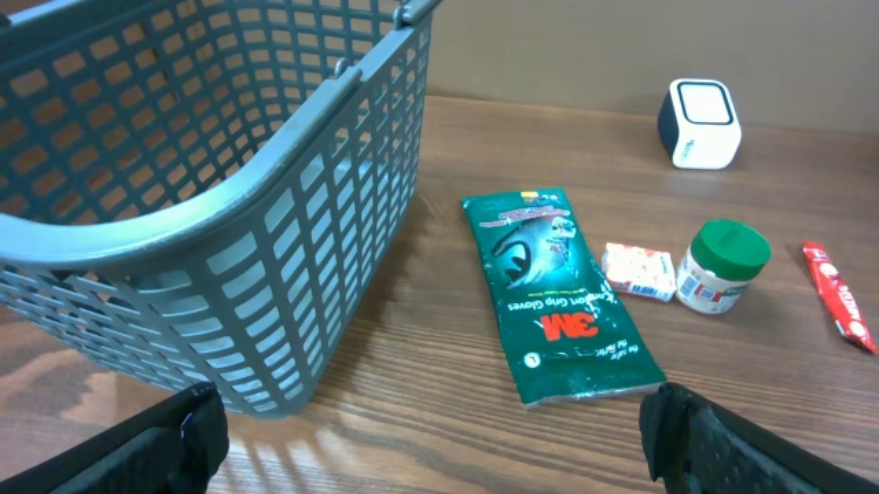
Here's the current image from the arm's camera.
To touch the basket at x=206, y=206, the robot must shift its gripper 9 cm left, 1 cm up and 9 cm forward.
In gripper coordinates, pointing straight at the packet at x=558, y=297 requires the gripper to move down.
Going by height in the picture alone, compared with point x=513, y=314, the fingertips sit lower.
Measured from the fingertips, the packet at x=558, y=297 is 40 cm away.
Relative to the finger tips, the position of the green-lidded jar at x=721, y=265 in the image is higher.
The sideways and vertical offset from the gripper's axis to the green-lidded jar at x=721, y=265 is 27 cm right and 13 cm down.
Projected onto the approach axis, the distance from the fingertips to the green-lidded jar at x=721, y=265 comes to 31 cm.
